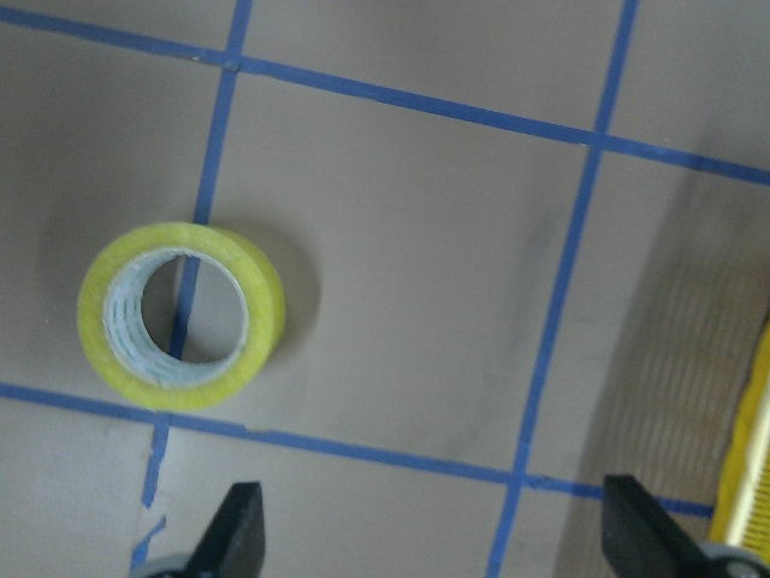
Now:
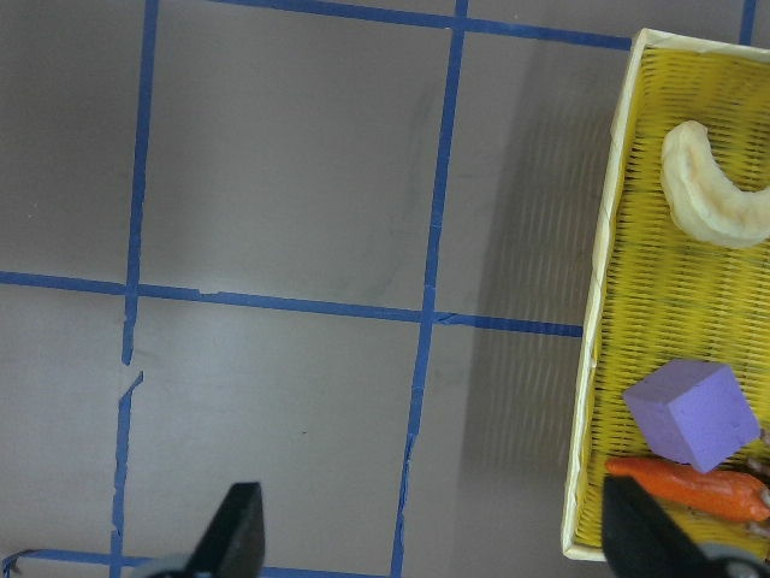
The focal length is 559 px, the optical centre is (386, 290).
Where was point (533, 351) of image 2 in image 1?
hidden
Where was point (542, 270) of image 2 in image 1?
[657, 436]
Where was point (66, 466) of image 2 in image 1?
out of view
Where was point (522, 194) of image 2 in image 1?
[646, 346]
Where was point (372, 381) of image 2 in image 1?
[442, 548]
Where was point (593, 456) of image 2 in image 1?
out of view
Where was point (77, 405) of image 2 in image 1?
[82, 548]
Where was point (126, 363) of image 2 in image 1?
[147, 505]
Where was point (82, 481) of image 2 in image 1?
out of view
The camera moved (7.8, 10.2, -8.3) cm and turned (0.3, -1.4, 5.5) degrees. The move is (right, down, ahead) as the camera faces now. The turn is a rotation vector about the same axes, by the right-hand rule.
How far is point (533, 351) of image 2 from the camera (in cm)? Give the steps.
Match in image 1: hidden, so can't triangulate
Depth: about 47.5 cm
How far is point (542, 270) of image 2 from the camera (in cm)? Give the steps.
Match in image 1: (657, 436)
Lens distortion: small
Without the rotation = (657, 436) rotated by (-0.3, 1.4, -5.5) degrees = (688, 413)
Disparity in x = 688 - 542 = 146 px
Pixels from centre = 688 - 386 = 302 px
Depth = (focal length * move right - pixels from centre * move ahead) / disparity = (559 * 7.8 - 302 * (-8.3)) / 146 = (4360.2 - (-2506.6)) / 146 = 6866.8 / 146 = 47.0 cm
